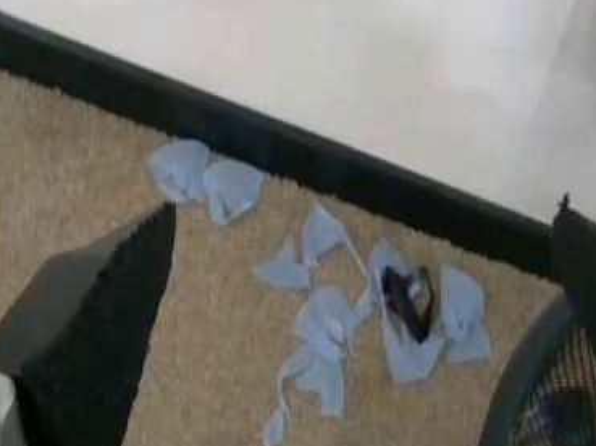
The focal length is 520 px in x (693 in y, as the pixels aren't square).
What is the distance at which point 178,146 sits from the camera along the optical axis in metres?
0.513

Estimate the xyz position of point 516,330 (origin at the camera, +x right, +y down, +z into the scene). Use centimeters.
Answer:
(20.8, 7.6, 48.8)

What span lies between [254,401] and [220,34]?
234 millimetres

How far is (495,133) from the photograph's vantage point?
44.9cm

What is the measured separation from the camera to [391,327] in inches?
18.30

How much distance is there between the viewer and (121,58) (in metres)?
0.503

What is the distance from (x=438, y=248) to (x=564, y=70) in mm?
172

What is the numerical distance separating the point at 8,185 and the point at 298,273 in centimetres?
26.0

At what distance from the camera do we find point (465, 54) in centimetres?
41.1

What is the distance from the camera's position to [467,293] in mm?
491

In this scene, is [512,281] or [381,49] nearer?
[381,49]

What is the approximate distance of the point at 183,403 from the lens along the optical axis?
15.95 inches

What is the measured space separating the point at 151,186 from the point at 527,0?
337 millimetres

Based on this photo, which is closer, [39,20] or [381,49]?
[381,49]

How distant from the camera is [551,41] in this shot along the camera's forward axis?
386mm

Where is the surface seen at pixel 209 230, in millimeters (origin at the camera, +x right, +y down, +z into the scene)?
(-79, 5, 481)

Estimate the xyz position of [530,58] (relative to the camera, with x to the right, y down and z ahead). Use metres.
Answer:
(0.182, -0.096, 0.400)

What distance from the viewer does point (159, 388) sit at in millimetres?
407

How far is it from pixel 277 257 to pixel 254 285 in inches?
1.19

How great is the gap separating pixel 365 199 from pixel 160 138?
0.675ft
